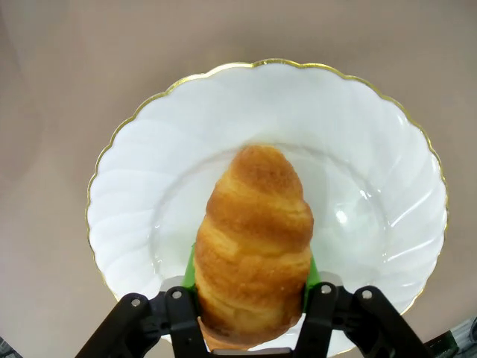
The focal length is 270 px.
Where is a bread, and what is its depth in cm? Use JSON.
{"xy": [253, 247], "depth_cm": 9.9}
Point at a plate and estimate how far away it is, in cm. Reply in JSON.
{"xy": [373, 149], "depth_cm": 11.1}
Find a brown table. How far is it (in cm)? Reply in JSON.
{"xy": [52, 89], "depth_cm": 12.3}
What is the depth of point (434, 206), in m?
0.118
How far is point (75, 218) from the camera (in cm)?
15.8
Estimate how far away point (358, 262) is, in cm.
14.3
